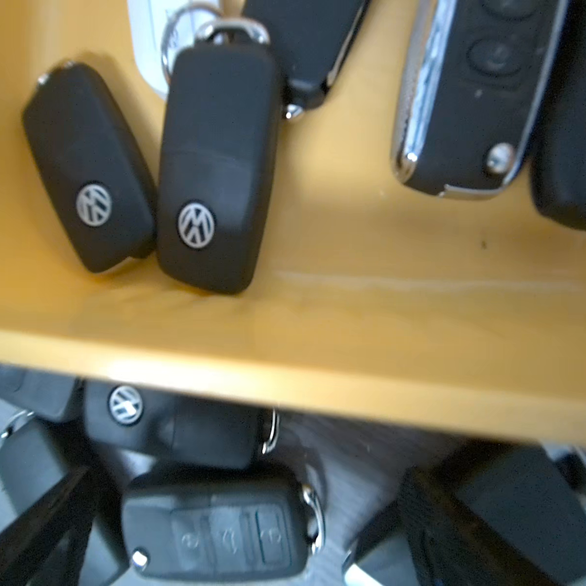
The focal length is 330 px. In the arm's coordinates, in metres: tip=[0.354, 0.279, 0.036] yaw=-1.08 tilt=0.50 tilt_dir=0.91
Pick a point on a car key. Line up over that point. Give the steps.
Car key: pixel (222, 528)
Going straight down, the gripper lands at: (265, 467)
Gap right in the picture ≈ -0.013 m
Gap up in the picture ≈ -0.017 m
Picture right, in the arm's axes = (cos(yaw), sin(yaw)) = (cos(-1.08), sin(-1.08)) = (0.471, -0.882)
Picture up, in the arm's axes = (-sin(yaw), cos(yaw)) = (0.882, 0.471)
Move = gap right × picture right + gap up × picture up = -0.013 × (0.471, -0.882) + (-0.017) × (0.882, 0.471) = (-0.021, 0.003) m
Target = tip + move = (0.354, 0.279) + (-0.021, 0.003) = (0.333, 0.282) m
Length of the move = √((-0.021)² + 0.003²) = 0.021 m
Already lined up (within 0.02 m)? 0.021 ≥ 0.02, so no
